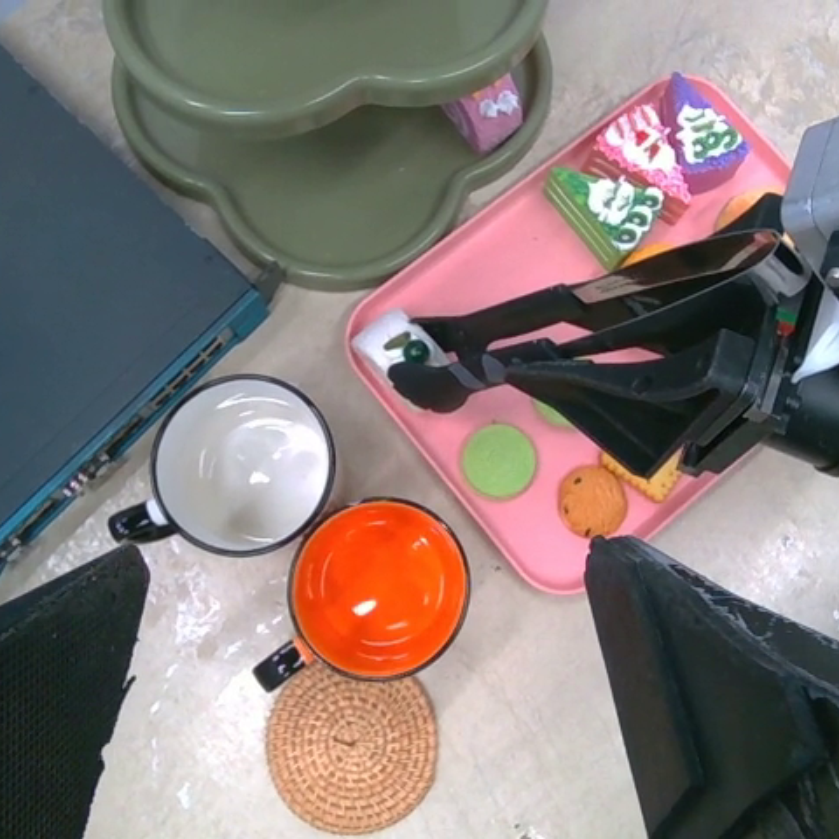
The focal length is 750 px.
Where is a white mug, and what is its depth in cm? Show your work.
Position in the image: (245, 446)
Edges: (153, 453), (335, 477)
Apparent span = sqrt((335 - 153)^2 + (477 - 453)^2) = 184 px
True span ≈ 8.9 cm
Distance = focal length * true span / apparent span = 750 * 8.9 / 184 = 36.3 cm
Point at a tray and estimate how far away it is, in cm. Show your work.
Position in the image: (338, 200)
Edges: (160, 179), (514, 162)
Apparent span = sqrt((514 - 160)^2 + (179 - 162)^2) = 354 px
True span ≈ 22.7 cm
Distance = focal length * true span / apparent span = 750 * 22.7 / 354 = 48.1 cm
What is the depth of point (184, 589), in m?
0.443
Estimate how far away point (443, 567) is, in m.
0.378
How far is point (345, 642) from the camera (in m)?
0.368
